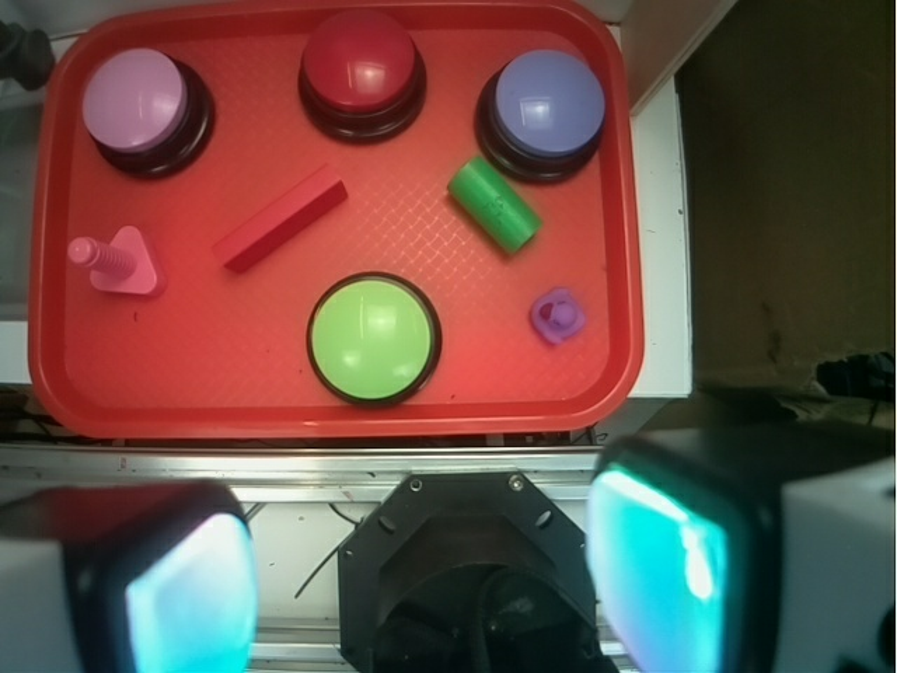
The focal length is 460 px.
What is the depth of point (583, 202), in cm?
31.4
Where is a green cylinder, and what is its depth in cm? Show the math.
Pixel: (494, 206)
Edge pixels: (460, 169), (527, 240)
Apparent size = √((527 − 460)² + (240 − 169)²) = 98 px
Real size ≈ 6.1 cm
Depth = focal length × real size ÷ apparent size = 460 × 6.1 ÷ 98 = 28.6 cm
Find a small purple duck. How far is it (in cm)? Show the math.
Pixel: (559, 316)
Edge pixels: (543, 295), (571, 337)
Apparent size = √((571 − 543)² + (337 − 295)²) = 50 px
Real size ≈ 3.2 cm
Depth = focal length × real size ÷ apparent size = 460 × 3.2 ÷ 50 = 29.4 cm
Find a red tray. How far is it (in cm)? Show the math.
Pixel: (84, 400)
Edge pixels: (35, 219), (637, 219)
Apparent size = 637 − 35 = 602 px
Real size ≈ 40.1 cm
Depth = focal length × real size ÷ apparent size = 460 × 40.1 ÷ 602 = 30.6 cm
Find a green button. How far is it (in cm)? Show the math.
Pixel: (374, 338)
Edge pixels: (307, 339), (440, 339)
Apparent size = 440 − 307 = 133 px
Real size ≈ 7.9 cm
Depth = focal length × real size ÷ apparent size = 460 × 7.9 ÷ 133 = 27.3 cm
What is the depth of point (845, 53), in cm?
22.5
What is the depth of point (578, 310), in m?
0.297
